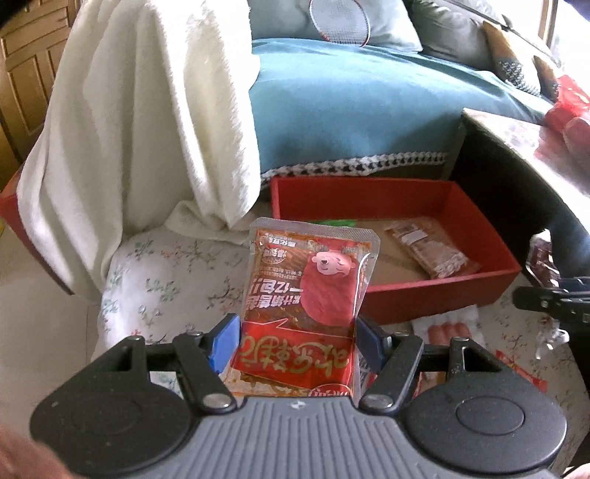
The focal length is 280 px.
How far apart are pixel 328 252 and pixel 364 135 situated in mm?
230

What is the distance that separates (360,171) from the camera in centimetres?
33.6

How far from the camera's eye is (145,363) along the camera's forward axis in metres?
0.072

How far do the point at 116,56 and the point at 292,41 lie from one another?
21.93 inches

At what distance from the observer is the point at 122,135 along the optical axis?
9.18 inches

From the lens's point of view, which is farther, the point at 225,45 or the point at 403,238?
the point at 403,238

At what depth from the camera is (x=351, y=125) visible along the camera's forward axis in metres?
0.310

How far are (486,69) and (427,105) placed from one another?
3.398ft

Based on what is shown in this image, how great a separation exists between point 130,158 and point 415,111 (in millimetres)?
380

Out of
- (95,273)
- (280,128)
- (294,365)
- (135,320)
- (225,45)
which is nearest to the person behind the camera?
(294,365)

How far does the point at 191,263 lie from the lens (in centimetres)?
31.7

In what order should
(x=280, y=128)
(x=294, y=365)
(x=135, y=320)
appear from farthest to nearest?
(x=280, y=128), (x=135, y=320), (x=294, y=365)

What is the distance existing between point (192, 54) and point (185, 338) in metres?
0.247

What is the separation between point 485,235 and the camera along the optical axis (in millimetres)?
302

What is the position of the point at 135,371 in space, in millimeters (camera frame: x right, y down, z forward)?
(-48, 35, 67)

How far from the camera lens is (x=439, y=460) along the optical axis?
0.037 m

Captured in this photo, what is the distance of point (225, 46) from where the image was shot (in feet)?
0.643

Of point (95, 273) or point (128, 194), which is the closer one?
point (128, 194)

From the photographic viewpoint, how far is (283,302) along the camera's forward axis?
0.150 metres

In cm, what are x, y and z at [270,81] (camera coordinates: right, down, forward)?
(-3.6, -24.6, 33.2)

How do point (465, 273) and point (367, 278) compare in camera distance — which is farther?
point (465, 273)

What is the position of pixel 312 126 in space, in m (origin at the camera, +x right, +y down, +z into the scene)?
(0.019, -0.152, 0.299)

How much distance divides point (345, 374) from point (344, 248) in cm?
7.3
